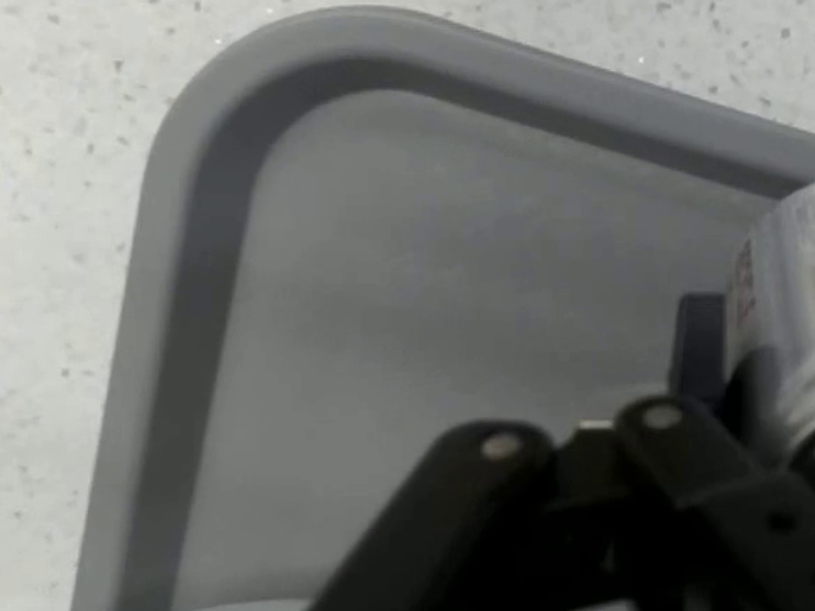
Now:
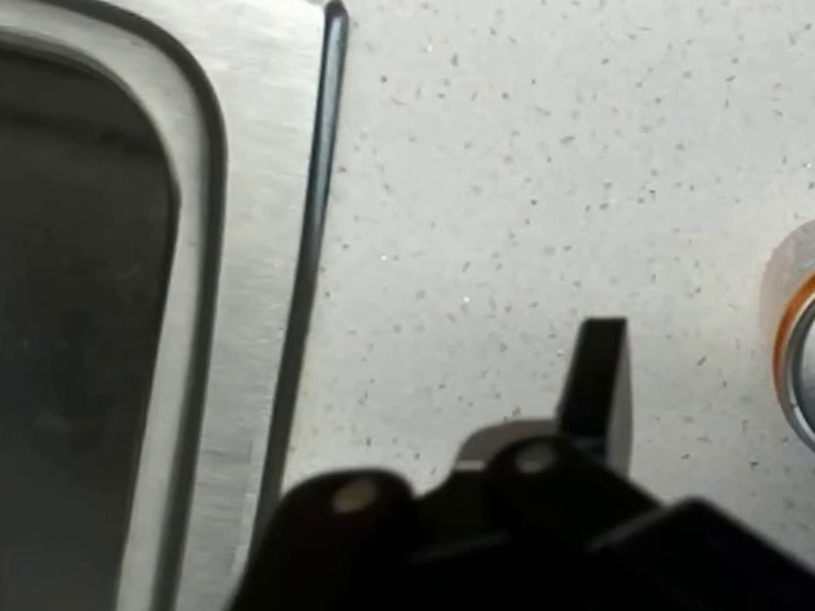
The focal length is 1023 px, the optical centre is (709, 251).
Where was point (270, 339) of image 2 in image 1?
out of view
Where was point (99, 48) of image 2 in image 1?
out of view
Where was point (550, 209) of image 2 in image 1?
out of view
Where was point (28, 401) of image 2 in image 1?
out of view
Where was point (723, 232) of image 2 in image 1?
out of view
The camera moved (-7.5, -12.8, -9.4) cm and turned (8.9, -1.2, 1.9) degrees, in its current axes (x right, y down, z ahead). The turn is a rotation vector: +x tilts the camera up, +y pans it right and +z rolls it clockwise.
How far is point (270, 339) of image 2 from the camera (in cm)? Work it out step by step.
In image 1: out of view, so can't triangulate
Depth ≈ 33.3 cm
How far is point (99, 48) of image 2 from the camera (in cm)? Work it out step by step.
In image 1: out of view, so can't triangulate
Depth ≈ 32.6 cm
